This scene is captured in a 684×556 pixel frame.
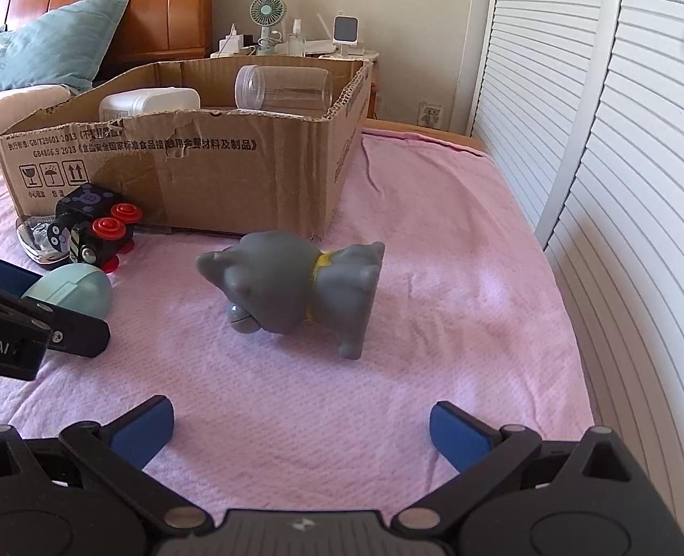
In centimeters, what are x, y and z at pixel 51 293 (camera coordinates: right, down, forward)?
(-14.0, 0.5, 15.5)

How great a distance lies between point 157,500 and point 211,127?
0.18m

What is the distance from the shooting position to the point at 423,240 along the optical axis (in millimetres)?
246

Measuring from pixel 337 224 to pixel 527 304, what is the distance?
12.5 cm

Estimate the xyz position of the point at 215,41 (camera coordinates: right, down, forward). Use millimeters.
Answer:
(-392, -790, 1094)

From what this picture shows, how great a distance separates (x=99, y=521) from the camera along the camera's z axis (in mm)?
45

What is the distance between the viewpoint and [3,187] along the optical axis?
0.959 feet

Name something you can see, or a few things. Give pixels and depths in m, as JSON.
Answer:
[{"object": "grey figurine", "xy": [294, 285], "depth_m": 0.156}]

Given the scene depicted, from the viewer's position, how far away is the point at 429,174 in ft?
1.07

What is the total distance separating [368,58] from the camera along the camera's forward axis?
39.77 inches

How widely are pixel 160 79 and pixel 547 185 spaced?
2.175 feet

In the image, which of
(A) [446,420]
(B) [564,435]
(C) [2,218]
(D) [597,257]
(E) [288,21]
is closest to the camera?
(A) [446,420]

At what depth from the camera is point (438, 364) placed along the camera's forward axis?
172 millimetres

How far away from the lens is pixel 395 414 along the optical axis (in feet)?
0.50

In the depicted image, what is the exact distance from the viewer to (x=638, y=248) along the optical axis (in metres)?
0.35

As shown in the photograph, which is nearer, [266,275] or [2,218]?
[266,275]

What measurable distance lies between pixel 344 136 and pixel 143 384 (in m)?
0.18

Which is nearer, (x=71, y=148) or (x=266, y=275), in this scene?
(x=266, y=275)
